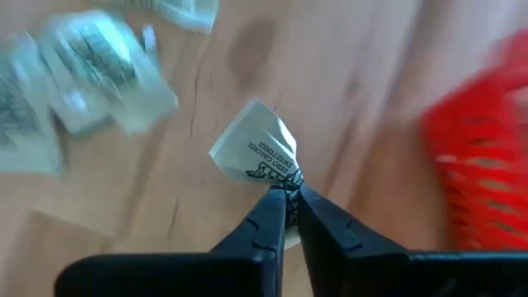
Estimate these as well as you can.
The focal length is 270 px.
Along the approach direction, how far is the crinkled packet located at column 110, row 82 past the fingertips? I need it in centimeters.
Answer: 2.1 cm.
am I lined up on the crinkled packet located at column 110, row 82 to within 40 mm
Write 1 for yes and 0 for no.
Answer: 0
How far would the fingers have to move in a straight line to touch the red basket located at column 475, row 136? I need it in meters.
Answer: 0.071 m.
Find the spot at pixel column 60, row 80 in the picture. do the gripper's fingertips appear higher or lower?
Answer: Lower.
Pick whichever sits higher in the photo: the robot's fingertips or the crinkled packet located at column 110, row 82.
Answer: The crinkled packet located at column 110, row 82.
